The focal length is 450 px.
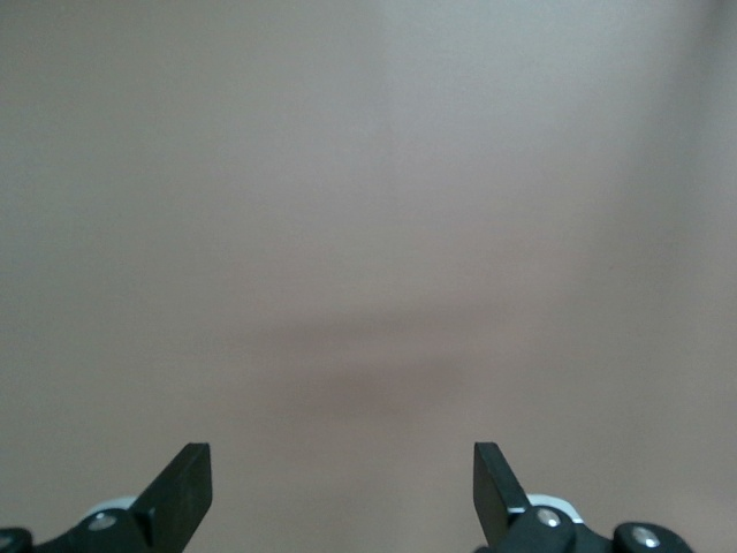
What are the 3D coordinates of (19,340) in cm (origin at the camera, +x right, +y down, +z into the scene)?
(-45.5, 7.6, 57.0)

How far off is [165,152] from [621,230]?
1.838ft

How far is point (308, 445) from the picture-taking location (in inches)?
23.40

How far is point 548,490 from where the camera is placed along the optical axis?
60.0 cm

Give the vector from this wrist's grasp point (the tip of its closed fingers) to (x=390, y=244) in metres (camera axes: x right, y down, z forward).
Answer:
(0.033, -0.107, 0.386)

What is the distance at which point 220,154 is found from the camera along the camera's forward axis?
1.733ft

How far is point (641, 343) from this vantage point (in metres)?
0.57

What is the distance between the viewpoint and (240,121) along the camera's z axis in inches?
20.52

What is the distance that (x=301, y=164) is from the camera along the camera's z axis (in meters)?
0.53

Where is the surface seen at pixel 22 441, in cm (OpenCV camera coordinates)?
(-46.4, 21.3, 58.7)

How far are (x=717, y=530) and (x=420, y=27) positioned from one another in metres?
0.77

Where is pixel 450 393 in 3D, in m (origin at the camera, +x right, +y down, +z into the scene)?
(0.103, 0.146, 0.583)

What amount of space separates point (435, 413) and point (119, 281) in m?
0.44

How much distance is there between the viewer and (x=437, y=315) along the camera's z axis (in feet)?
1.86

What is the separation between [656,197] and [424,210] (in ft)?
0.93

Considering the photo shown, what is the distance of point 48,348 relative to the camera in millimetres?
572

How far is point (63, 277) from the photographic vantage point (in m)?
0.56

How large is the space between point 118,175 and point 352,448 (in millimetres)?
453

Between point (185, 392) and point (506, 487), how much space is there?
54.9 cm

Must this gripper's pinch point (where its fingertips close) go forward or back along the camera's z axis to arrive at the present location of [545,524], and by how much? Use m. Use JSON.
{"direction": "back", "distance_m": 0.063}

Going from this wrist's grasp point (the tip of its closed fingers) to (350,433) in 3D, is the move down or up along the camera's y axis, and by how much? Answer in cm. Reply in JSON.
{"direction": "down", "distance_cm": 14.0}

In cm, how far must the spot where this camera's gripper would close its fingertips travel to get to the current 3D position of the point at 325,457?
46.9
